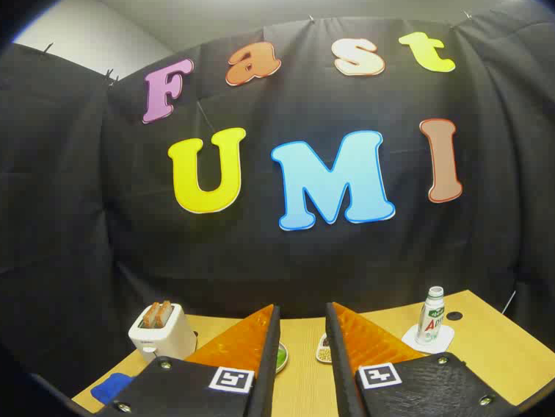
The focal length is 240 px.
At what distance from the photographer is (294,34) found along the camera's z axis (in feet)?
1.623

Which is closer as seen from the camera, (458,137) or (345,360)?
(345,360)

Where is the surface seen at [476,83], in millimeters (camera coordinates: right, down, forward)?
(563, -431, 423)

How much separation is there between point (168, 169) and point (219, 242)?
0.266m

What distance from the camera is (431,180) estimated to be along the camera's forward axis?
1.663 ft

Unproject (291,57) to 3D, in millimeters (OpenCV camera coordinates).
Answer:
(25, -451, 513)

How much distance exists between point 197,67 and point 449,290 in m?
1.043

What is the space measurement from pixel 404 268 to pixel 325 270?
0.209 meters

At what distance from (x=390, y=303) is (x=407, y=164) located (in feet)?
1.401

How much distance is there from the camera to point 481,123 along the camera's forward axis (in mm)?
446

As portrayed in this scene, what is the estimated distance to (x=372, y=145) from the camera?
521 millimetres

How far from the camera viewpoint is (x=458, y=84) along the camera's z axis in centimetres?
44.4

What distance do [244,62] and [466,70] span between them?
651 millimetres

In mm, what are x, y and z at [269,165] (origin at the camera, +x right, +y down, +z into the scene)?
(-20, -118, 565)

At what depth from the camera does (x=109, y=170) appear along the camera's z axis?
0.614m

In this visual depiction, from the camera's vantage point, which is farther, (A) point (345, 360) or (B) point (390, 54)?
(B) point (390, 54)

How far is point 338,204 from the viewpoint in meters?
0.546

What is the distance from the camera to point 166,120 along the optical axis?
1.936 feet

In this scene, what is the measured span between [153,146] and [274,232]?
441mm

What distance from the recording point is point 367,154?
0.526 meters
